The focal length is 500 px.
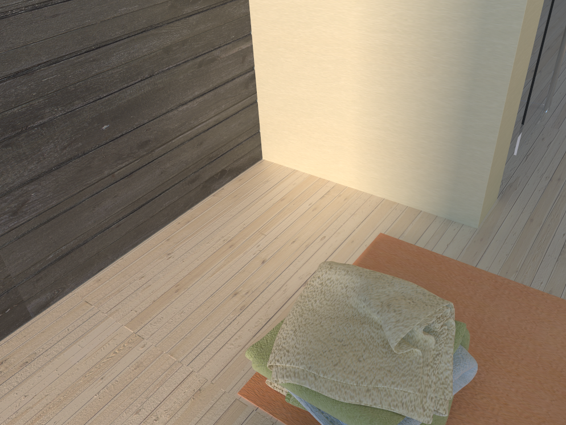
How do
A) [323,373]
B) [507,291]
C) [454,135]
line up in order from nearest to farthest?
[323,373]
[507,291]
[454,135]

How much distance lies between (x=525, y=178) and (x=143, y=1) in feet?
4.68

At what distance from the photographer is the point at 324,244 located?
5.25 ft

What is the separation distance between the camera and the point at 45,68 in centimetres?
121

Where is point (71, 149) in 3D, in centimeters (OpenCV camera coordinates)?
(-56, -17, 134)

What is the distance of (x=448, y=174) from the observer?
5.21ft

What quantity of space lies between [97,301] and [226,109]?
2.56 feet

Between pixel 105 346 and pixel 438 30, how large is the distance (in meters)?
1.23

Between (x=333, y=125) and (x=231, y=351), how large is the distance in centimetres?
87

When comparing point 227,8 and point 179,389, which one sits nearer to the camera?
point 179,389

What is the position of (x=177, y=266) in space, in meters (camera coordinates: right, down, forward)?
(-0.32, 0.17, 1.55)

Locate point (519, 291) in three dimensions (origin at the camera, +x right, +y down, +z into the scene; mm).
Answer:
(650, 217, 1387)

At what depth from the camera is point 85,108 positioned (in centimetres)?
133

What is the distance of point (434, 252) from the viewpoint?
60.7 inches

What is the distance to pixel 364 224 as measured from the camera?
1671 millimetres

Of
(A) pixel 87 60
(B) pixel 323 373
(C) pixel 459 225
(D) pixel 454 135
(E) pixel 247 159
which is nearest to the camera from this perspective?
(B) pixel 323 373

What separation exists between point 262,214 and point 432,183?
0.58 metres

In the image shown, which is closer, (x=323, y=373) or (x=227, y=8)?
(x=323, y=373)

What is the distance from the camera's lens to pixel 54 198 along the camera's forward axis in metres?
1.34

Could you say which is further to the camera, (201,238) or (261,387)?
(201,238)

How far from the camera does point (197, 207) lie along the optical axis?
1807 mm

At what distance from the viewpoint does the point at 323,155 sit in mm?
1860

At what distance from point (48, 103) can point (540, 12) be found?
132 cm
